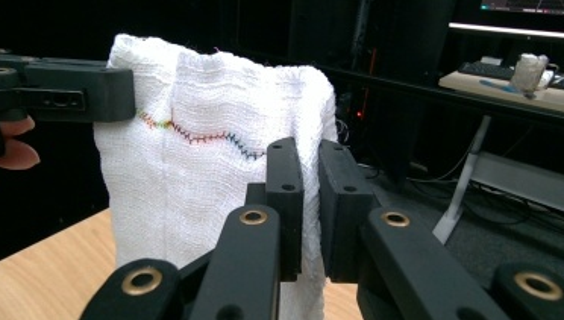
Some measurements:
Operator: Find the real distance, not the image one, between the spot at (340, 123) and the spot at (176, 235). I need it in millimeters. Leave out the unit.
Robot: 1849
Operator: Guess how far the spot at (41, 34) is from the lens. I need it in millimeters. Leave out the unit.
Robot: 911
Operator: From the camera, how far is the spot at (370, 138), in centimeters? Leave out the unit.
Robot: 203.0
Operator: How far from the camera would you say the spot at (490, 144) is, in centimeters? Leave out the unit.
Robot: 167.0
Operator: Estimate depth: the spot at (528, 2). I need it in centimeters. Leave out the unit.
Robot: 121.4
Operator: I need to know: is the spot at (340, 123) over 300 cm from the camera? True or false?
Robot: False.
